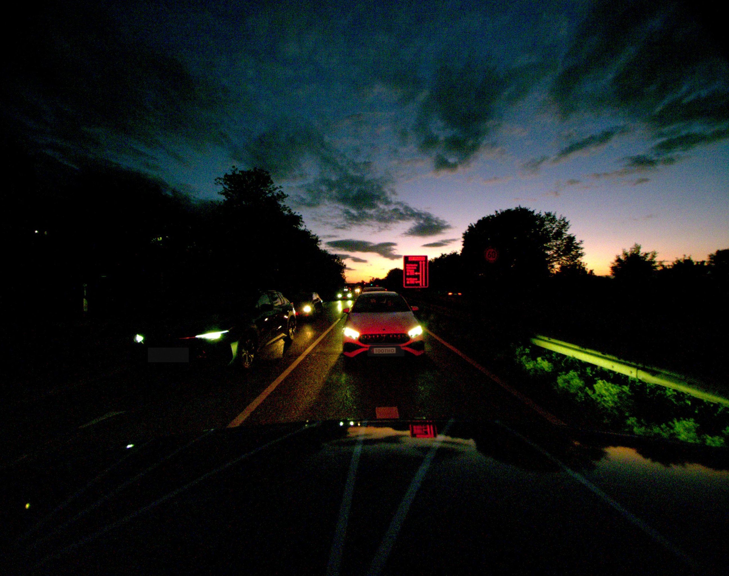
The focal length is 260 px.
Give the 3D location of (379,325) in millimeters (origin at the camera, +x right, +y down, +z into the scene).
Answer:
(287, 755, 5554)

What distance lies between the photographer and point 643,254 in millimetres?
27530

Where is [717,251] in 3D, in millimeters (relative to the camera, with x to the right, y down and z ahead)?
(79400, -8954, 57750)

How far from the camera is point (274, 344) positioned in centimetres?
649

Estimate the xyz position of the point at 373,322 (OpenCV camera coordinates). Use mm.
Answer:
(173, 705, 5760)

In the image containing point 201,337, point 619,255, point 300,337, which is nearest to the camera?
point 201,337

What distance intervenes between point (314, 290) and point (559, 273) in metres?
49.5

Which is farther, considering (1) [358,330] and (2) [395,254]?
(2) [395,254]

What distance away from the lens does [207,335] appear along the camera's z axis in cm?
444

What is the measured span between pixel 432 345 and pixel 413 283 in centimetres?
1933

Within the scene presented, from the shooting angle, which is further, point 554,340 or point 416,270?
point 416,270

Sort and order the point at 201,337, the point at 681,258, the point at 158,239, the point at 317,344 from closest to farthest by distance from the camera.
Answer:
the point at 201,337, the point at 317,344, the point at 158,239, the point at 681,258

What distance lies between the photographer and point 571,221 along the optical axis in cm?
2937

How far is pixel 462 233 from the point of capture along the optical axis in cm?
4011

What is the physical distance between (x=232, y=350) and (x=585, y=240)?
1398 inches

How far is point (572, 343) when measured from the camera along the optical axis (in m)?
4.35

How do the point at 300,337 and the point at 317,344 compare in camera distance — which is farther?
the point at 300,337

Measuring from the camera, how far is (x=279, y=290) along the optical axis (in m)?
36.6

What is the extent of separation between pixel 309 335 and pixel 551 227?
32.8 metres

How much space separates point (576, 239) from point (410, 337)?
3308 cm

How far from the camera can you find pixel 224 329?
4.72m

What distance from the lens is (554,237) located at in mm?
27754

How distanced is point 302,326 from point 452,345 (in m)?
6.99
